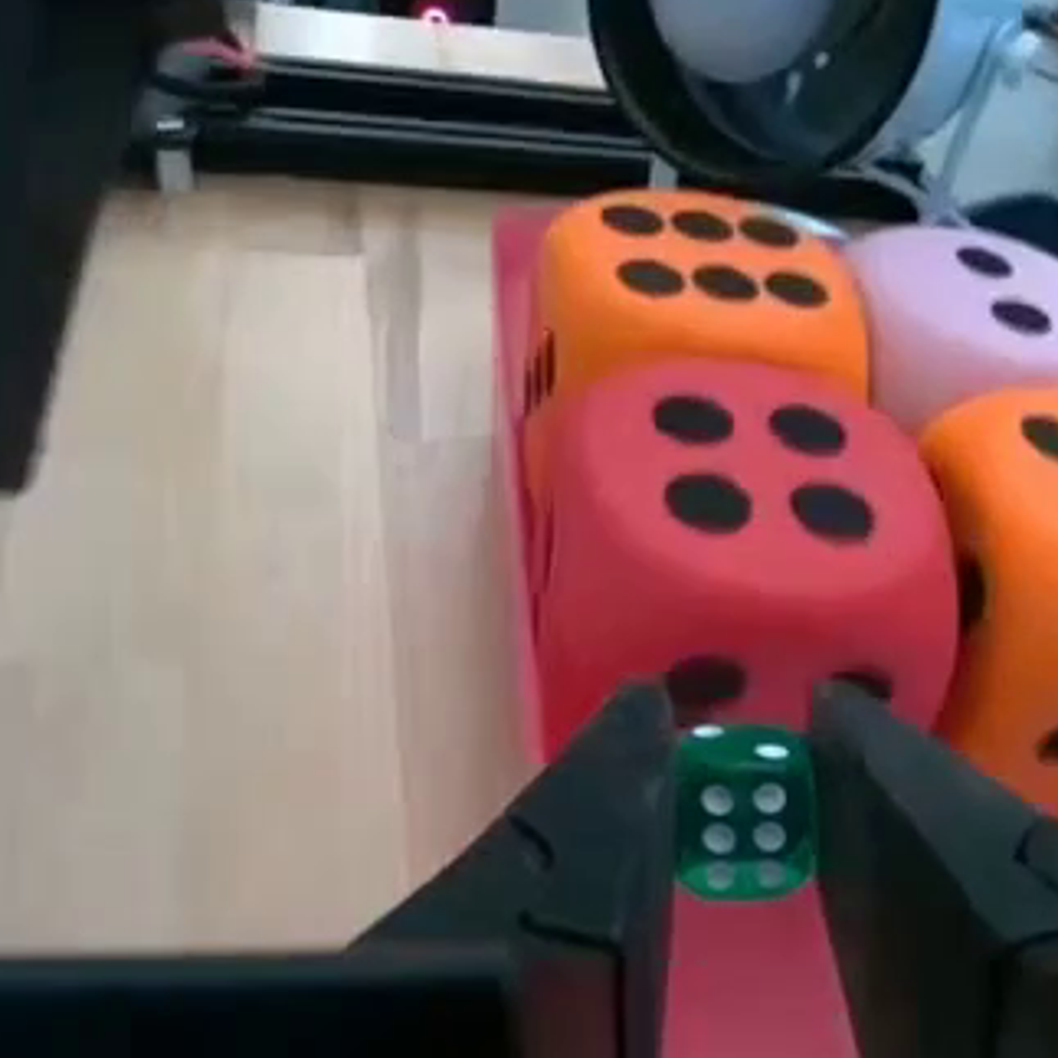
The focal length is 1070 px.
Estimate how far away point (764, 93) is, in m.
0.333
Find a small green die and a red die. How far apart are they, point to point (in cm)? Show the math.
Small green die: at (745, 777), depth ≈ 9.7 cm
Red die: at (745, 558), depth ≈ 19.2 cm
Difference across the image ≈ 2.1 cm
Depth difference = 19.2 − 9.7 = 9.5 cm
Total distance = √(difference across the image² + depth difference²) = √(2.1² + 9.5²) = 9.7 cm
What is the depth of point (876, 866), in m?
0.083
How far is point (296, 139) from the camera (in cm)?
41.8
